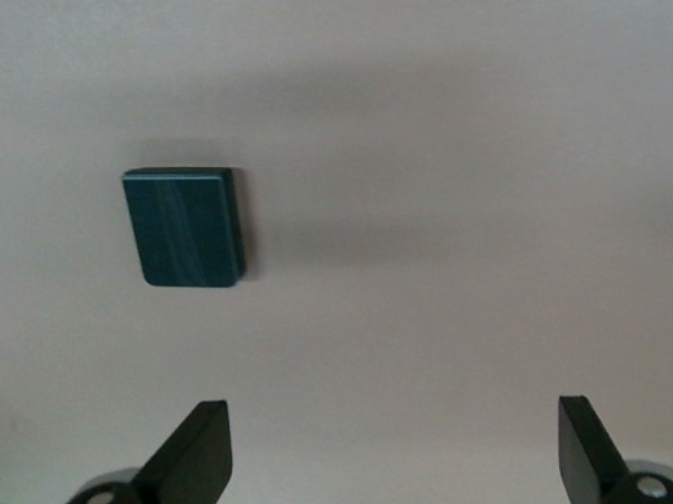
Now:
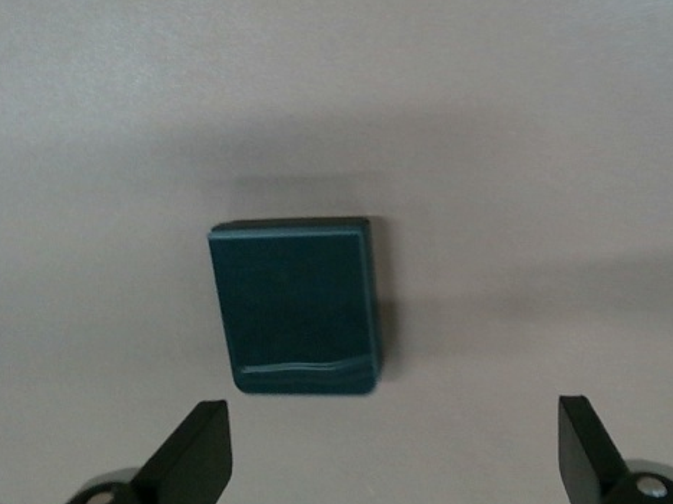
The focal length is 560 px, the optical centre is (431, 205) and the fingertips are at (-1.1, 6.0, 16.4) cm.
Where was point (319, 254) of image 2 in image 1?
[195, 192]
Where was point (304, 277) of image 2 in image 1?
[186, 207]
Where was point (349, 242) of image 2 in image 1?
[213, 185]
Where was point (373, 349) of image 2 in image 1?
[233, 257]
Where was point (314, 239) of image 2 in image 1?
[191, 182]
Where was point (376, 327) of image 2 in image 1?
[237, 243]
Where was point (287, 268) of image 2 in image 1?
[179, 202]
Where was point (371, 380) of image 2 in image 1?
[232, 279]
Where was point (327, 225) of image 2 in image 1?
[201, 172]
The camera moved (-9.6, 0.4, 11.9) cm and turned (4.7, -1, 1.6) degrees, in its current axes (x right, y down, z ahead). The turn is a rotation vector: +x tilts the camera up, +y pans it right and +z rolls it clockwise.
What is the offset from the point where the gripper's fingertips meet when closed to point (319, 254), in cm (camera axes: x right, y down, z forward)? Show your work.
Match in image 1: (195, 192)
Lens distortion: small
Corrected for the turn = (195, 192) rotated by (-4.7, 1, -1.6) degrees = (206, 244)
Disparity in x = 206 - 319 = -113 px
Pixels from centre = 206 - 431 = -225 px
Depth = (focal length * move right - pixels from centre * move ahead) / disparity = (560 * (-9.6) - (-225) * 11.9) / (-113) = (-5376 - (-2677.5)) / (-113) = -2698.5 / (-113) = 23.9 cm
Right of the camera = (x - centre x) * depth / focal length = (319 - 431) * 23.9 / 560 = -4.8 cm
Down from the camera = (y - centre y) * depth / focal length = (254 - 205) * 23.9 / 560 = 2.1 cm
From the fingertips = (right, down, depth) - fingertips = (-4.8, 2.1, 23.9) - (-1.1, 6.0, 16.4) = (-3.7, -3.9, 7.5) cm
Between the fingers? no
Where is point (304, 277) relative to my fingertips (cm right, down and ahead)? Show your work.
Match in image 1: (186, 207)
Lens distortion: small
Corrected for the turn = (186, 207) rotated by (-4.7, 1, -1.6) degrees = (197, 260)
Disparity in x = 197 - 304 = -107 px
Pixels from centre = 197 - 431 = -234 px
Depth = (focal length * move right - pixels from centre * move ahead) / disparity = (560 * (-9.6) - (-234) * 11.9) / (-107) = (-5376 - (-2784.6)) / (-107) = -2591.4 / (-107) = 24.2 cm
Right of the camera = (x - centre x) * depth / focal length = (304 - 431) * 24.2 / 560 = -5.5 cm
Down from the camera = (y - centre y) * depth / focal length = (277 - 205) * 24.2 / 560 = 3.1 cm
From the fingertips = (right, down, depth) - fingertips = (-5.5, 3.1, 24.2) - (-1.1, 6.0, 16.4) = (-4.4, -2.9, 7.8) cm
Between the fingers? no
